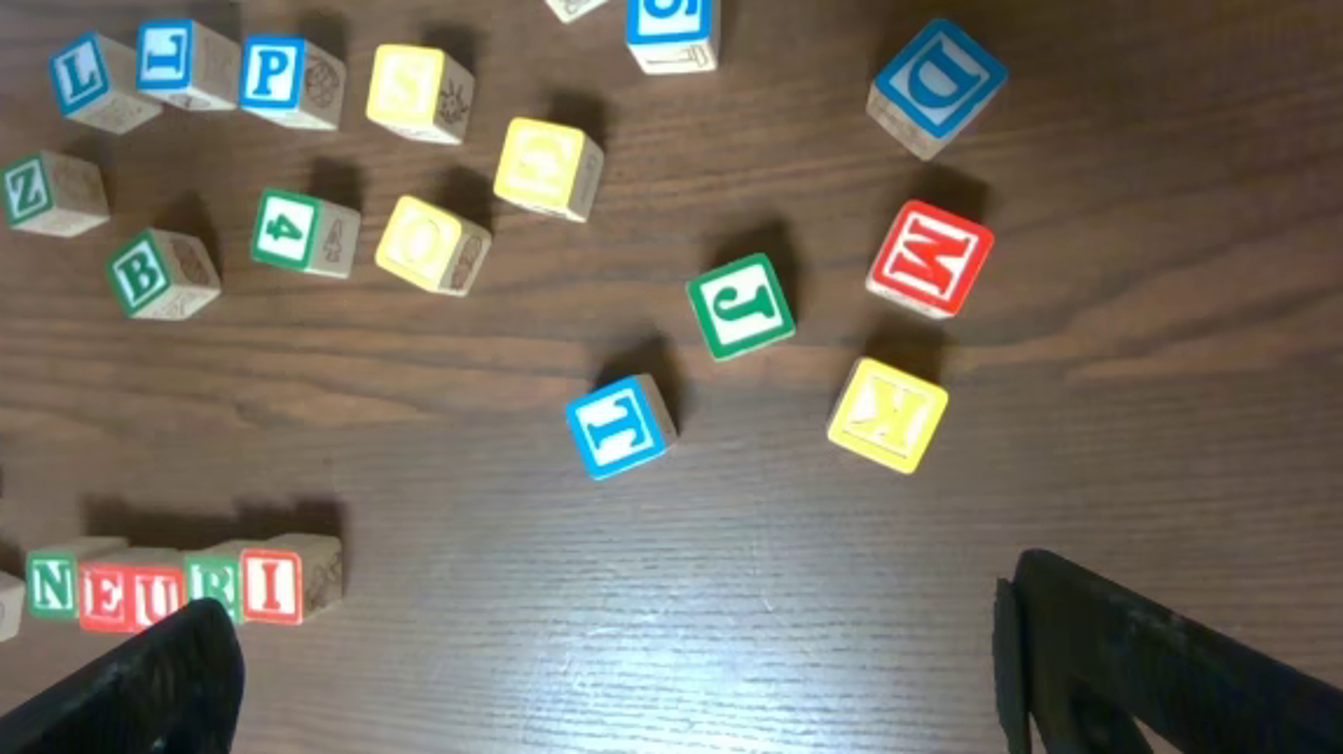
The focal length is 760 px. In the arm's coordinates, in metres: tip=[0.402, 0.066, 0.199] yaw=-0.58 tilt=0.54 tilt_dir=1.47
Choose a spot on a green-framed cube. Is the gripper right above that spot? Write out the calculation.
Green-framed cube: pixel (740, 307)
Spot straight below the gripper: (739, 476)
Gap right in the picture ~ 0.003 m
Gap up in the picture ~ 0.061 m
Picture right, in the arm's axes = (cos(yaw), sin(yaw)) = (cos(-0.58), sin(-0.58)) = (0.836, -0.548)
Picture up, in the arm's axes = (-sin(yaw), cos(yaw)) = (0.548, 0.836)
Move = gap right * picture right + gap up * picture up = 0.003 * (0.836, -0.548) + 0.061 * (0.548, 0.836) = (0.036, 0.049) m
Target = tip + move = (0.402, 0.066) + (0.036, 0.049) = (0.438, 0.115) m
Length of the move = sqrt(0.036**2 + 0.049**2) = 0.061 m
Lined up (within 0.02 m)? 0.061 >= 0.02, so no
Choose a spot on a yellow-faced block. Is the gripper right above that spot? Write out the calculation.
Yellow-faced block: pixel (892, 403)
Spot straight below the gripper: (739, 476)
Gap right in the picture ~ 0.053 m
Gap up in the picture ~ 0.029 m
Picture right, in the arm's axes = (cos(yaw), sin(yaw)) = (cos(-0.58), sin(-0.58)) = (0.836, -0.548)
Picture up, in the arm's axes = (-sin(yaw), cos(yaw)) = (0.548, 0.836)
Move = gap right * picture right + gap up * picture up = 0.053 * (0.836, -0.548) + 0.029 * (0.548, 0.836) = (0.060, -0.005) m
Target = tip + move = (0.402, 0.066) + (0.060, -0.005) = (0.462, 0.061) m
Length of the move = sqrt(0.060**2 + (-0.005)**2) = 0.060 m
Lined up (within 0.02 m)? 0.060 >= 0.02, so no
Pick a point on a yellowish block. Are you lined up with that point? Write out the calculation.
Yellowish block: pixel (548, 176)
Spot straight below the gripper: (739, 476)
Gap right in the picture ~ -0.067 m
Gap up in the picture ~ 0.111 m
Picture right, in the arm's axes = (cos(yaw), sin(yaw)) = (cos(-0.58), sin(-0.58)) = (0.836, -0.548)
Picture up, in the arm's axes = (-sin(yaw), cos(yaw)) = (0.548, 0.836)
Move = gap right * picture right + gap up * picture up = -0.067 * (0.836, -0.548) + 0.111 * (0.548, 0.836) = (0.005, 0.130) m
Target = tip + move = (0.402, 0.066) + (0.005, 0.130) = (0.407, 0.196) m
Length of the move = sqrt(0.005**2 + 0.130**2) = 0.130 m
Lined up (within 0.02 m)? 0.130 >= 0.02, so no
